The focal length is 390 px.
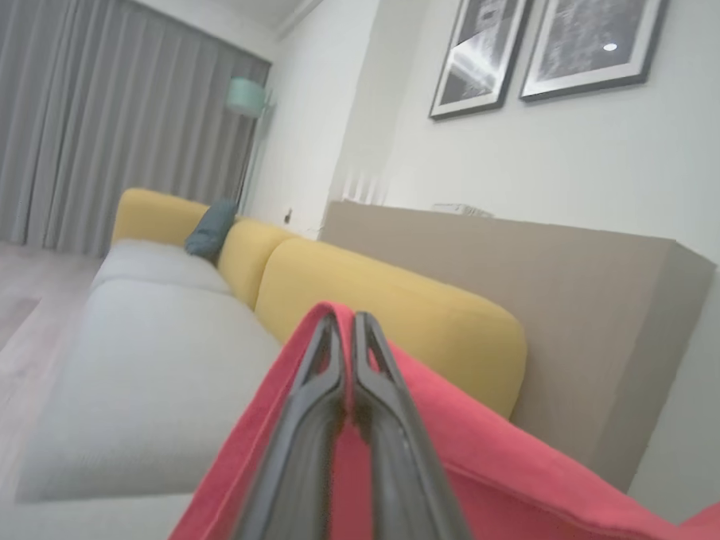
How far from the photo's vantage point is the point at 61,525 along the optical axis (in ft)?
1.167

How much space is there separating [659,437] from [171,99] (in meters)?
3.855

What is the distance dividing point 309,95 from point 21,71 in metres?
2.228

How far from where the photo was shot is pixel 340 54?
2.301 meters

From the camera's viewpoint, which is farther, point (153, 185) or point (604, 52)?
point (153, 185)

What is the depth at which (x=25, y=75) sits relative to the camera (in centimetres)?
278.8

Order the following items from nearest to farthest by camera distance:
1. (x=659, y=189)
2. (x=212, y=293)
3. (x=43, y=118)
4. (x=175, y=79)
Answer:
(x=659, y=189) < (x=212, y=293) < (x=43, y=118) < (x=175, y=79)

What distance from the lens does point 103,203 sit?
10.508 feet

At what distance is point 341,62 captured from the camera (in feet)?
7.398

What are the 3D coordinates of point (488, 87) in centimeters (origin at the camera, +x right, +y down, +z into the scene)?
(50.8, -72.4, 158.2)

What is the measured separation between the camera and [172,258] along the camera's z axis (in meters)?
2.061

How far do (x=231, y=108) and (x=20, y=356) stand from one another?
2.550m

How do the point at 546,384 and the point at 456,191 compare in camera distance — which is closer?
the point at 546,384

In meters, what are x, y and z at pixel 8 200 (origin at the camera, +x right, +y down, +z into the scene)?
(-2.721, -0.543, 2.847)

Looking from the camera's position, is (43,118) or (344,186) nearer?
(344,186)

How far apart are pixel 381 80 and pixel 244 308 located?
138.4cm

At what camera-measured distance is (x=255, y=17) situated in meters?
3.418

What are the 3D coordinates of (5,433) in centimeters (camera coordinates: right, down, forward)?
(-92.8, 42.5, 92.4)

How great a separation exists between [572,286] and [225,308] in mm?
1112

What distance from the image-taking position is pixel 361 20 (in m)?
2.144

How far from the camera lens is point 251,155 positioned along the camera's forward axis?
3642mm

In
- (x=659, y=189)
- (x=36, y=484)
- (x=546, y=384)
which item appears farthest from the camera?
(x=659, y=189)

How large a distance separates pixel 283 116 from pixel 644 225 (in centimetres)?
262.0
